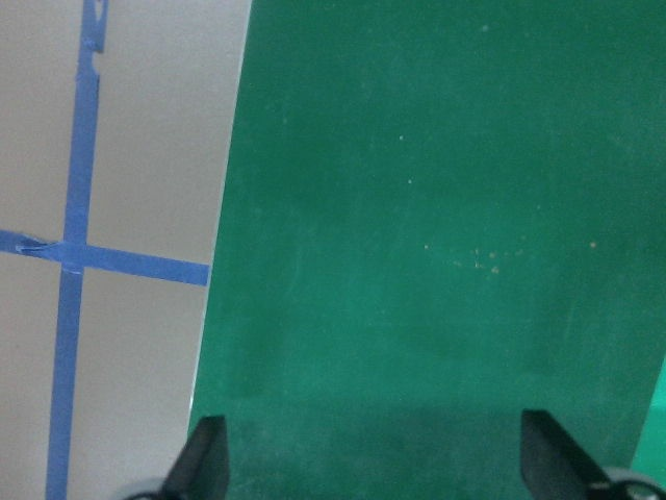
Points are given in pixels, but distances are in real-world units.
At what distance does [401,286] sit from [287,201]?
4.4 cm

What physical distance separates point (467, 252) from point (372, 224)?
31 millimetres

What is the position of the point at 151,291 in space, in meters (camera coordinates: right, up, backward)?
(-0.082, -0.018, -0.217)

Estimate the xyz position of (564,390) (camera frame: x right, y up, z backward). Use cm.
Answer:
(7.4, -4.5, -15.7)

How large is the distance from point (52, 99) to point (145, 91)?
40 mm

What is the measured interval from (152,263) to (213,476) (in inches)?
4.40

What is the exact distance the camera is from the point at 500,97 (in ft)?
0.473

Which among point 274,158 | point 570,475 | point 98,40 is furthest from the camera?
point 98,40

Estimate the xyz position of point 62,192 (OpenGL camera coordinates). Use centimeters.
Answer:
(-11.9, 2.5, -21.0)

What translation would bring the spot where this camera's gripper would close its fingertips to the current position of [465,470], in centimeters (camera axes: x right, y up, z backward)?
(3.1, -1.5, 0.0)

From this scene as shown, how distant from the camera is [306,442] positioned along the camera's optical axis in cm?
15.6

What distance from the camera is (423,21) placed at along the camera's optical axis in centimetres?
14.0

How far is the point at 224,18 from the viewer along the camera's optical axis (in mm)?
199

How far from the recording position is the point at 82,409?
0.226 m

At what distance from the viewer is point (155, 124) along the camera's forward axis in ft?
0.676

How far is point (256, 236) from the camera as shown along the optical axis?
0.144 meters

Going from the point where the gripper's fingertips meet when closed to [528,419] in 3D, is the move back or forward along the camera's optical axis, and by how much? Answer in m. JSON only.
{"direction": "back", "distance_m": 0.019}

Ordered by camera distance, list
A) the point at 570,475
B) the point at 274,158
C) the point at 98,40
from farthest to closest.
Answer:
the point at 98,40 > the point at 274,158 > the point at 570,475

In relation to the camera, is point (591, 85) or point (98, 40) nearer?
point (591, 85)

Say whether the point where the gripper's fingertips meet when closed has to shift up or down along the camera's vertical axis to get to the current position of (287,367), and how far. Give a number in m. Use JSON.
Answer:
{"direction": "up", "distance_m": 0.021}

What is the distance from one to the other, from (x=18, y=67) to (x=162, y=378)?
0.148 m

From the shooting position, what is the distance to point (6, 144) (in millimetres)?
207

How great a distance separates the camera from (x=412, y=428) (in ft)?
0.516

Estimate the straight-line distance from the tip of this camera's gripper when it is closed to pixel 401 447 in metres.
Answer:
0.012

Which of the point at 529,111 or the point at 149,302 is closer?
the point at 529,111

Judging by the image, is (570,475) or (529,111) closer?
(570,475)

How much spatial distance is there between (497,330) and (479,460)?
4.5cm
